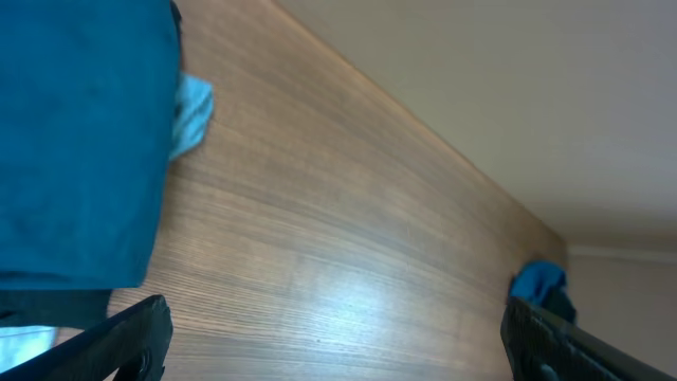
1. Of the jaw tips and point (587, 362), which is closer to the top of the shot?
the jaw tips
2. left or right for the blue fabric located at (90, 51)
left
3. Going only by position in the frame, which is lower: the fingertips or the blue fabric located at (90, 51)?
the fingertips
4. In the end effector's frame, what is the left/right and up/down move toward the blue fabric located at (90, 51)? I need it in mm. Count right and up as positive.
(-151, 58)
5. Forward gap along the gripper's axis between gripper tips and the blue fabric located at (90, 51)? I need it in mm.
151
